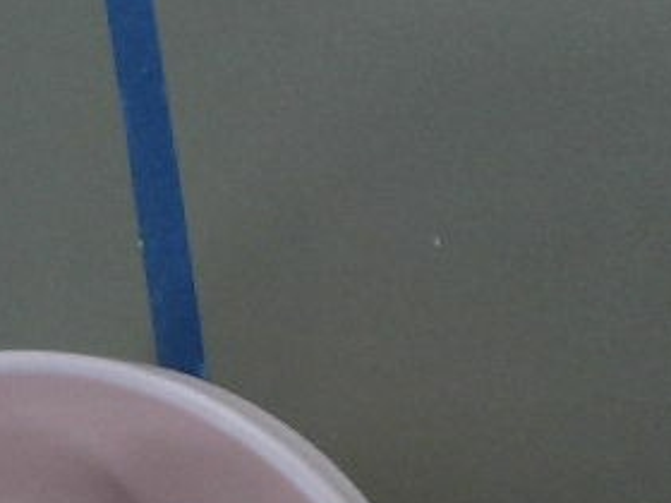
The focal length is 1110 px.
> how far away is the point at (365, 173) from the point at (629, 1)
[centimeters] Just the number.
5.9
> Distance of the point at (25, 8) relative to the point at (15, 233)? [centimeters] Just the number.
4.6
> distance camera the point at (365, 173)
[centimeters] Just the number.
21.2
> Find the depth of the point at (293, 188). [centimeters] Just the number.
21.5
